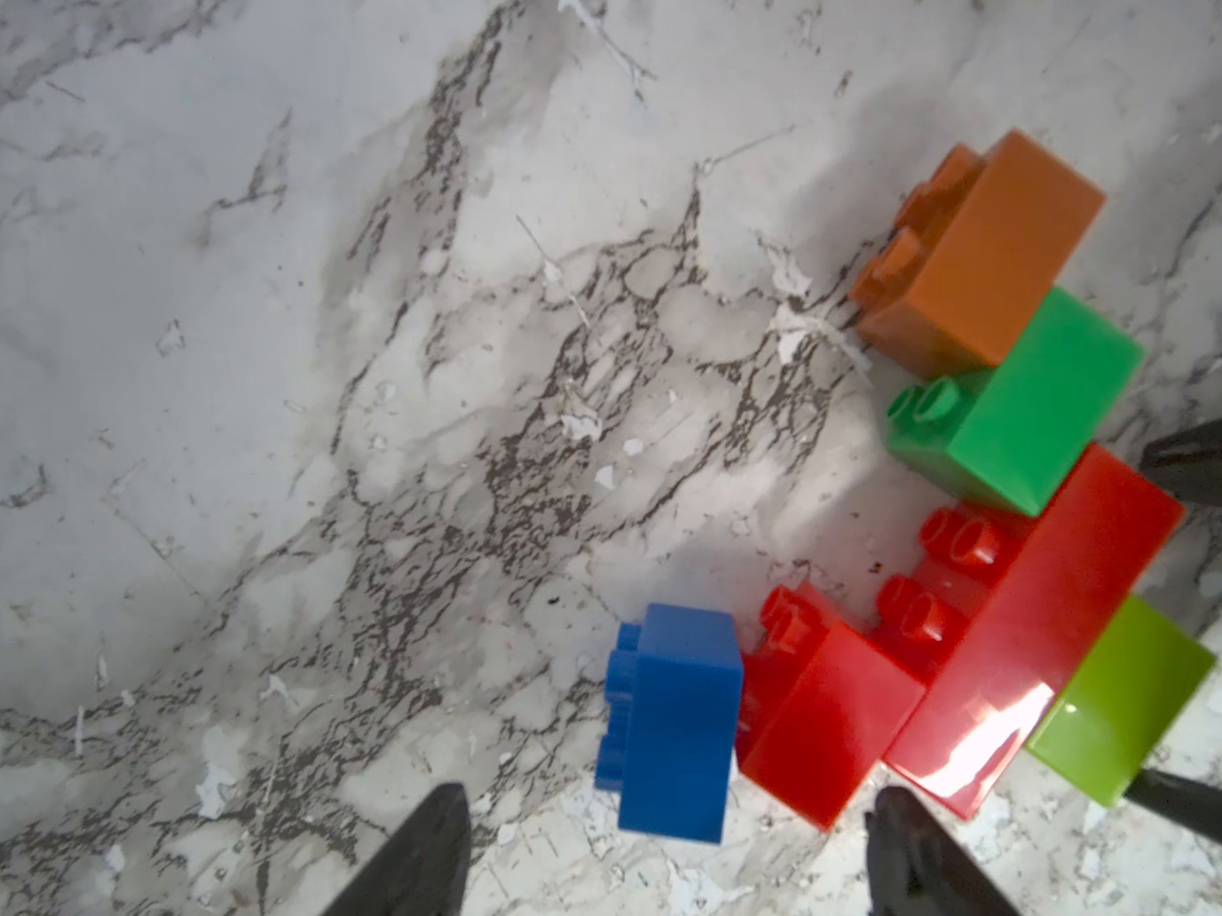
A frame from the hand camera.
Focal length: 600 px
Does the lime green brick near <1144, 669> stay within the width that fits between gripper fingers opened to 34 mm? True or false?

true

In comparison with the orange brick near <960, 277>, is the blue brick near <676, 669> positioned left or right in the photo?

left

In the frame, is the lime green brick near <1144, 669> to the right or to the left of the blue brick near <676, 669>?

right

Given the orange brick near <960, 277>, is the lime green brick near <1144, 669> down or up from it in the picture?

down

